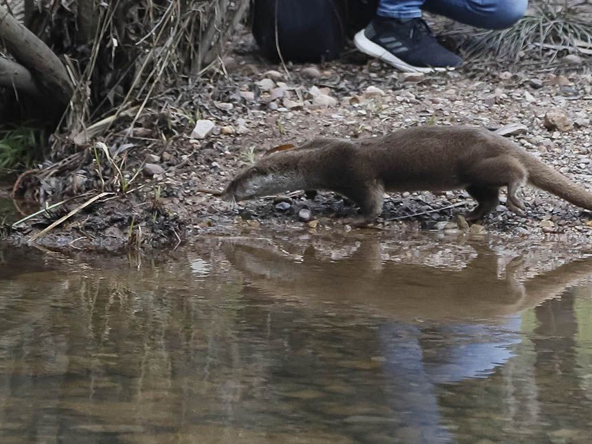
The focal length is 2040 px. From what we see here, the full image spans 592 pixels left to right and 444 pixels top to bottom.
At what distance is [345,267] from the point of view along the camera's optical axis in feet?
23.9

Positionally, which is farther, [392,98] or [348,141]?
[392,98]

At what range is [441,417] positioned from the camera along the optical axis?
4.28 m

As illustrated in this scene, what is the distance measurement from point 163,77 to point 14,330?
515 cm

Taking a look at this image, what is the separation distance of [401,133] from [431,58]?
9.68 ft

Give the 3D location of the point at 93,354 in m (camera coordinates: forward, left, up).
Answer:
(5.02, 0.50, -0.33)

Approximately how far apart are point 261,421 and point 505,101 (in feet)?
21.5

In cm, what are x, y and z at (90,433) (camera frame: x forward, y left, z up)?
(402, 40, -42)

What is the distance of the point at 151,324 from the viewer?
18.4 feet

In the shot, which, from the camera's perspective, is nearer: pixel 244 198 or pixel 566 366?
pixel 566 366

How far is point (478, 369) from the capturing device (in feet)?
16.1

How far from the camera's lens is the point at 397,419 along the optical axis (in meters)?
4.24

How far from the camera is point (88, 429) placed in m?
4.05

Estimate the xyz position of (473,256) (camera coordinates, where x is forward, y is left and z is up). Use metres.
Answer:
(7.67, -0.67, -0.13)

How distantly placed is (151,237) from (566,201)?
1.91 meters

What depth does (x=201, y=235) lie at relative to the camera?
8.41 meters

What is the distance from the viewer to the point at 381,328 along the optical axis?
5.59 metres

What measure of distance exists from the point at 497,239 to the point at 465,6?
376 cm

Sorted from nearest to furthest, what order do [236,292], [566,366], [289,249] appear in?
[566,366] < [236,292] < [289,249]

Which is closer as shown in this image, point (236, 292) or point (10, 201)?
point (236, 292)

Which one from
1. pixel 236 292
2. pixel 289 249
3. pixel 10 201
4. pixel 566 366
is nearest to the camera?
pixel 566 366

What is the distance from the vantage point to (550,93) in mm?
10872

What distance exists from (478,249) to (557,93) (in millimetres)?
3121
